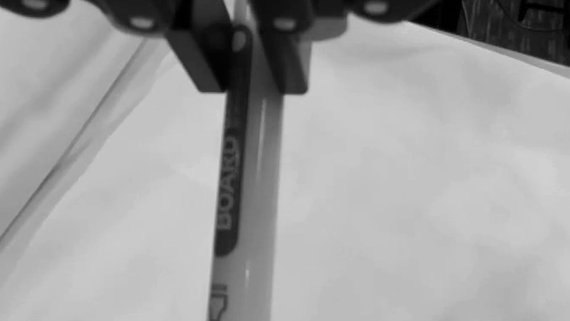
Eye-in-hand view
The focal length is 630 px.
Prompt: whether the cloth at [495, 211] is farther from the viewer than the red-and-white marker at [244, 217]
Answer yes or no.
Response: yes

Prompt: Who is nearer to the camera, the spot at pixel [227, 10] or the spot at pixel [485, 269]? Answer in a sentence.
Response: The spot at pixel [227, 10] is closer to the camera.

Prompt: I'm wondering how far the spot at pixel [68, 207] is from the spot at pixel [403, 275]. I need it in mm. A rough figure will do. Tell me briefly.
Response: Roughly 153mm.

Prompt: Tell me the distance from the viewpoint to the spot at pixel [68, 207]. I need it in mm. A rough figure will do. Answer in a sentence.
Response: That's 299mm.

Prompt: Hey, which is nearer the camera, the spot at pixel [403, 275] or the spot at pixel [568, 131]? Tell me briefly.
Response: Looks like the spot at pixel [403, 275].

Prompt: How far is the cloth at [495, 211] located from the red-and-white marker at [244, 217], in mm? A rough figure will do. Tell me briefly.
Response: About 168mm.

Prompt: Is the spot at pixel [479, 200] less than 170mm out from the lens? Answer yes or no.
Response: no

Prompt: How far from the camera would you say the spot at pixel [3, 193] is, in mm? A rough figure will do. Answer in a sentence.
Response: That's 300mm.

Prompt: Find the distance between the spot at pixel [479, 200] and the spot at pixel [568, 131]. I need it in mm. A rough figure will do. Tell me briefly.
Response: Just about 66mm.

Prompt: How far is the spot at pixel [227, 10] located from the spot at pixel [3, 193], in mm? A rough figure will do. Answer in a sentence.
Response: It comes to 185mm.

